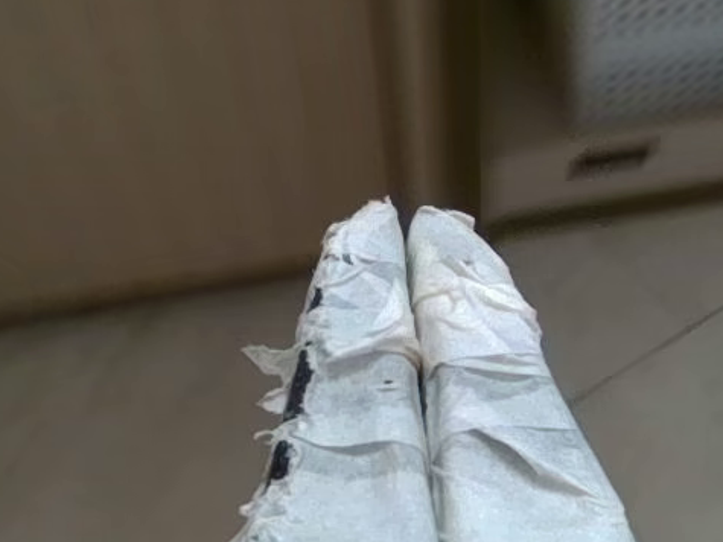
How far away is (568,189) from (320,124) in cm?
25.9

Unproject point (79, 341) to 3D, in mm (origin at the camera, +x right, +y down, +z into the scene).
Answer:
(-275, 69, 949)

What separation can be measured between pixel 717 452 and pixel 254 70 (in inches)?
19.00

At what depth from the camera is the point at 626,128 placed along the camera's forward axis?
0.885 m

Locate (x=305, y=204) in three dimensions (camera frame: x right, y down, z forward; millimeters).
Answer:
(-51, -57, 860)

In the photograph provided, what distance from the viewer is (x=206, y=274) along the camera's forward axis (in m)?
0.918

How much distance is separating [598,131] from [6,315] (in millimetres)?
610

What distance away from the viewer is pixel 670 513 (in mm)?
791

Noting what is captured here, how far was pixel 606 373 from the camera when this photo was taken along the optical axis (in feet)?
2.870

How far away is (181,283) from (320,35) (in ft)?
1.132

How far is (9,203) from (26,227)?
0.033m

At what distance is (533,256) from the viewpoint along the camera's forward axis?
962 mm

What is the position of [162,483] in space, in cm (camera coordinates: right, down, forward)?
(-17.4, 18.4, 84.4)

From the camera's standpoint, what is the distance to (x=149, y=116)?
755 millimetres

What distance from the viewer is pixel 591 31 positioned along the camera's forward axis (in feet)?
2.822

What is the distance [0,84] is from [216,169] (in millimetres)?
183

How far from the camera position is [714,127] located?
2.938 ft

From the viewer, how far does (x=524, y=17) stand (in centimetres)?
104.4
